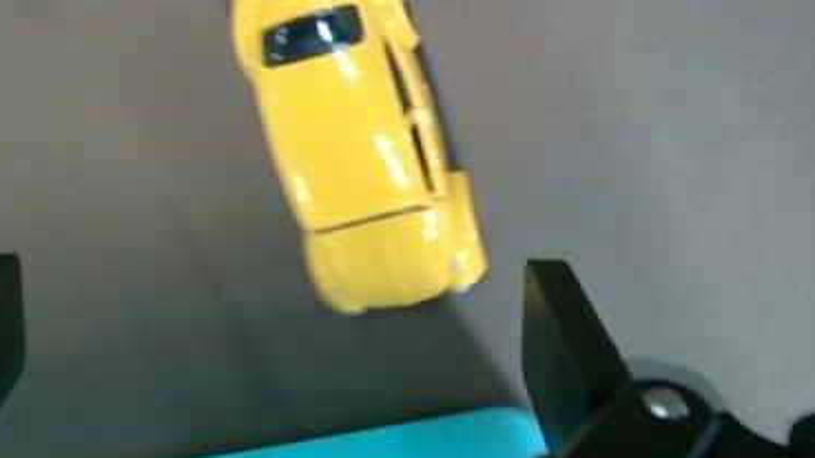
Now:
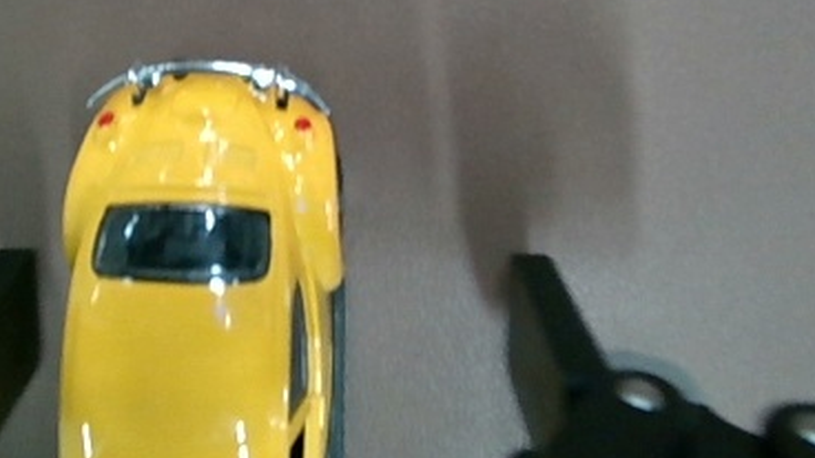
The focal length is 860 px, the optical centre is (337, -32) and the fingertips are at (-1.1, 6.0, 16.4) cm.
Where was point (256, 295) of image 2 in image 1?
[362, 51]
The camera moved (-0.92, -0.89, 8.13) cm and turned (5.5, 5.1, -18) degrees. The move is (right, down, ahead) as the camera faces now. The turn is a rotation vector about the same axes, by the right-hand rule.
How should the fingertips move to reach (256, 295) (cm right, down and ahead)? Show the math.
Match in image 1: (362, 51)
Lens distortion: small
With the camera's turn undone = (362, 51) rotated by (-5.5, -5.1, 18) degrees = (246, 126)
Parallax in y = 126 - 295 = -169 px
Pixels from centre = 126 - (-32) = 158 px
Depth = (focal length × move down - pixels from centre × move ahead) / parallax = (860 × (-0.89) - 158 × 8.13) / (-169) = (-765.4 - 1284.54) / (-169) = -2049.94 / (-169) = 12.1 cm
Right of the camera = (x - centre x) × depth / focal length = (256 - 337) × 12.1 / 860 = -1.1 cm
Down from the camera = (y - centre y) × depth / focal length = (295 - (-32)) × 12.1 / 860 = 4.6 cm
From the fingertips = (right, down, depth) - fingertips = (-1.1, 4.6, 12.1) - (-1.1, 6.0, 16.4) = (0.0, -1.4, -4.3) cm
Between the fingers? no
